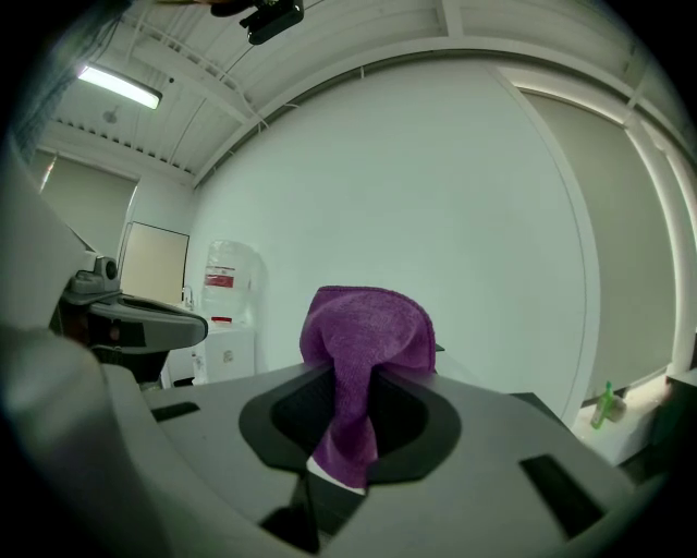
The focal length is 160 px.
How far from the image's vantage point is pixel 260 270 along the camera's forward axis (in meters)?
0.926

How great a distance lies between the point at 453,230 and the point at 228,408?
0.662m

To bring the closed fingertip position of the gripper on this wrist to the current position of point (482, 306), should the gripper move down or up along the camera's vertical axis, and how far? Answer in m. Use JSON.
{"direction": "down", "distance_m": 0.039}

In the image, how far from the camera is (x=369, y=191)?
66.9 cm

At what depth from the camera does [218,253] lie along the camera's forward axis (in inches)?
30.61

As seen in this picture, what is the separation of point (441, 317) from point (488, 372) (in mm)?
260

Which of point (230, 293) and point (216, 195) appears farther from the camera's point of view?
point (216, 195)

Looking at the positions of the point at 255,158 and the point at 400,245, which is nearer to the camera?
the point at 400,245

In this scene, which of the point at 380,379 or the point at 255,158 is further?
the point at 255,158

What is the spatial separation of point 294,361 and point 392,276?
617mm

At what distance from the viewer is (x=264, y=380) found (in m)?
0.063

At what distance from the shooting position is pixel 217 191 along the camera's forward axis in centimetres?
160.7

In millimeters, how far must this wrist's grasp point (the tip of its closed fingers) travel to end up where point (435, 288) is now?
512

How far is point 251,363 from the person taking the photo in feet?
2.743

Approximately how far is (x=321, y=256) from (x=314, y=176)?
0.497 metres

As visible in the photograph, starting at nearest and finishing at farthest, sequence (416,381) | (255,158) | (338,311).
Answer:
(416,381)
(338,311)
(255,158)

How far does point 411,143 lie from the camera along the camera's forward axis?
60.9cm

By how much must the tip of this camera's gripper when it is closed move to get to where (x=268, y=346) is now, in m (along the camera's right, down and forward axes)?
(-0.456, 0.325, 0.727)

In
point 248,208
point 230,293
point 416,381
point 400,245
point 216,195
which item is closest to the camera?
point 416,381

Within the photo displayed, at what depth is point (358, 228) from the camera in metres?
0.671

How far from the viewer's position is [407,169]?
1.985 feet

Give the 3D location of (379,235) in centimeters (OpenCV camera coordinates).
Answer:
(11.3, -16.8, 62.8)

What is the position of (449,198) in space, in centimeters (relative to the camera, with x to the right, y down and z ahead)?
(36.9, -30.0, 52.8)

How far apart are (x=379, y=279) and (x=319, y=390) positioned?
21.64 inches

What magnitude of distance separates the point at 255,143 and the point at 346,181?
1544mm

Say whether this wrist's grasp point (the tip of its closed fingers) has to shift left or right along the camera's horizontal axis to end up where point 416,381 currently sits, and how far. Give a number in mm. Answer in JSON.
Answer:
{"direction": "right", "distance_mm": 39}

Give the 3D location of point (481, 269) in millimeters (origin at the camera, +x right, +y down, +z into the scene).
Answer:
(439, -31, 466)
